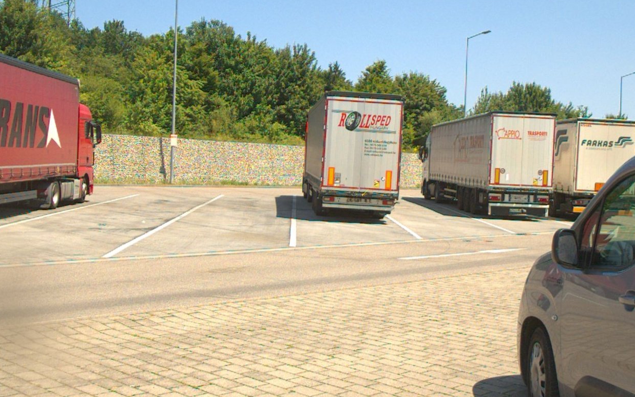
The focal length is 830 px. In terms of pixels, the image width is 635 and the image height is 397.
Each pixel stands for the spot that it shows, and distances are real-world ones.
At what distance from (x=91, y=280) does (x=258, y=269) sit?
300cm

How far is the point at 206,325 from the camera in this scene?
25.4ft

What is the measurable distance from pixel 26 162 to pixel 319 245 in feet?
29.7

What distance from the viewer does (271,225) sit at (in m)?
24.3

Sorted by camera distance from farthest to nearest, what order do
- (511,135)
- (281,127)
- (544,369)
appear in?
(281,127) → (511,135) → (544,369)

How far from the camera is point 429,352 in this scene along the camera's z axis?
6960 millimetres

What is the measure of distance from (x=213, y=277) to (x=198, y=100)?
41.5m

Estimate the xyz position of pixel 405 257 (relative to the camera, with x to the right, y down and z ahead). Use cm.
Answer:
(175, 111, 1659)

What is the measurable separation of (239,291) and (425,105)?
61456 millimetres

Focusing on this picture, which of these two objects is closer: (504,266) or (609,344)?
(609,344)

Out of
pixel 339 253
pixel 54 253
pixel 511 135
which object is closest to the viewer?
pixel 54 253

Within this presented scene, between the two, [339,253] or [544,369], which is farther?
[339,253]

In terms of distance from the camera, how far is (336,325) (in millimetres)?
8010

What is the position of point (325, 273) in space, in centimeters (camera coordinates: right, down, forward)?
(13, 114, 1323)

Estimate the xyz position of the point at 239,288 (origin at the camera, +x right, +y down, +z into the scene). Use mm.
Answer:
(-1053, 1160, 11236)

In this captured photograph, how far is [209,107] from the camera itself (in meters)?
55.4

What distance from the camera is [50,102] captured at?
24.6 meters

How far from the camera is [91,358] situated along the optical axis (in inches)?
249

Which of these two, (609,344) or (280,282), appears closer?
(609,344)

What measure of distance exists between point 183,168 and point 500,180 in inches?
894

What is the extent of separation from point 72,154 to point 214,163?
2371 cm

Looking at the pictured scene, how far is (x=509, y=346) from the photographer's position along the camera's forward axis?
7.39 metres

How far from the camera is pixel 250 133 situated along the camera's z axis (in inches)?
2198
